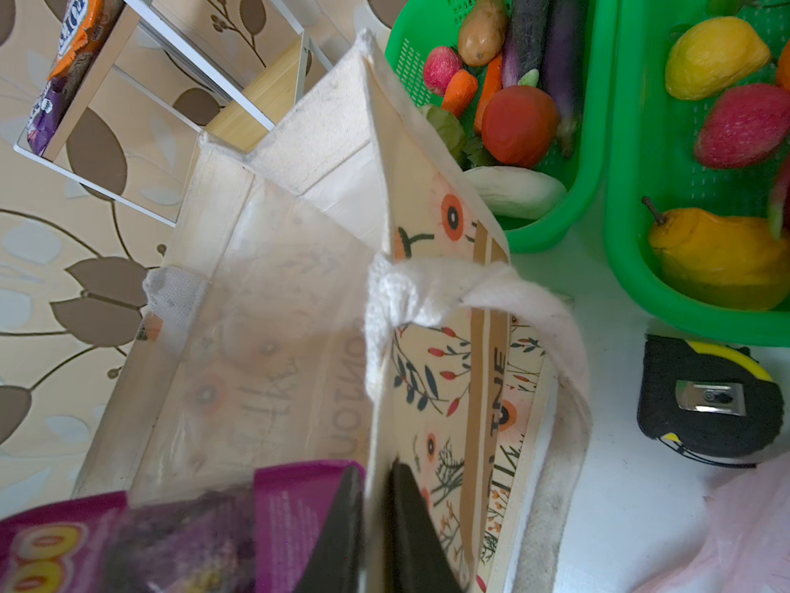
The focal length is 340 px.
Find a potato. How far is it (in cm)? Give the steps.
Pixel: (481, 32)
Edge pixels: (460, 30), (504, 35)
Span in the image = sqrt((504 - 460)^2 + (35 - 30)^2) = 44 px
True span: about 5.4 cm
Distance from the camera = focal length * true span / span in the image = 340 * 5.4 / 44 = 41.7 cm
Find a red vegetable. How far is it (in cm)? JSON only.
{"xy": [516, 126], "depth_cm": 33.0}
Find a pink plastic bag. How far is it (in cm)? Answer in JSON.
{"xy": [767, 522], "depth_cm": 21.1}
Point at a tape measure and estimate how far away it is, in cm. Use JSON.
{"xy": [711, 396], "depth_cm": 21.9}
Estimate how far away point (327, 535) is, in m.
0.068
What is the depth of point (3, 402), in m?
0.510
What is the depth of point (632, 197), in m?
0.228
